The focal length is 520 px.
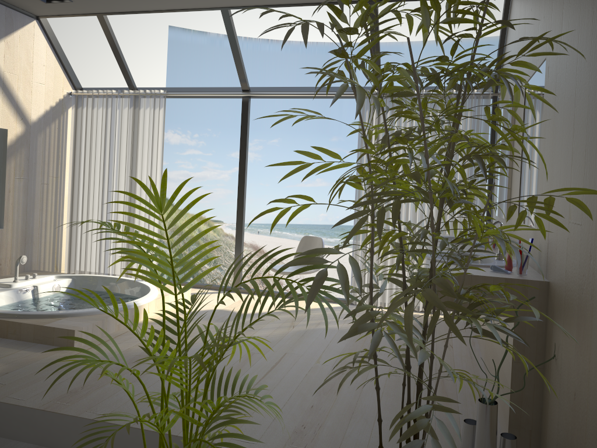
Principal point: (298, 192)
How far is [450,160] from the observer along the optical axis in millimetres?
1322

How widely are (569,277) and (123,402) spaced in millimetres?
2152

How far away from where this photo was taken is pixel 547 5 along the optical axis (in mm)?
2641

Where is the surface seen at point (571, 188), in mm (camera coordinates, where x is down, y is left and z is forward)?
(-10, -627, 1184)

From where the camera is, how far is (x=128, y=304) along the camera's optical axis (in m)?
4.03

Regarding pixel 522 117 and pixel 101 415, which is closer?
pixel 101 415

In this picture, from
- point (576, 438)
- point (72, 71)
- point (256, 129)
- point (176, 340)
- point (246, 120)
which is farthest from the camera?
point (256, 129)

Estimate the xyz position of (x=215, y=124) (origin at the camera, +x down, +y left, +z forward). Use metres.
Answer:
(-2.02, 2.45, 15.23)

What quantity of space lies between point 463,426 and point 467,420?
5 cm

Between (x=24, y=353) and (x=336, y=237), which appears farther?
(x=336, y=237)

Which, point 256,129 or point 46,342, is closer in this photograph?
point 46,342

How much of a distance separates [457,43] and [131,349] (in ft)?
10.1

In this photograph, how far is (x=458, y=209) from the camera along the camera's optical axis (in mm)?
4770

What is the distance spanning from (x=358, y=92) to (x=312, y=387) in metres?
2.26

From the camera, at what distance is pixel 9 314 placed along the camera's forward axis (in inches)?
141

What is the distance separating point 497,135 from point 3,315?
13.9 feet

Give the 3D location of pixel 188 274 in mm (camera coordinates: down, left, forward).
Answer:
(226, 306, 1430)

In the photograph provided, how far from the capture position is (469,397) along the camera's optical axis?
9.52 ft

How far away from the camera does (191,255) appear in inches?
55.3

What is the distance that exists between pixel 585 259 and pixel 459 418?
1.28m

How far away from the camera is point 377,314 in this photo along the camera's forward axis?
1.20 m

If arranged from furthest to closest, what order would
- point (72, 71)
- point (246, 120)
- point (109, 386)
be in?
point (72, 71), point (246, 120), point (109, 386)

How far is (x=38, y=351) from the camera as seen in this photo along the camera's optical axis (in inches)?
130
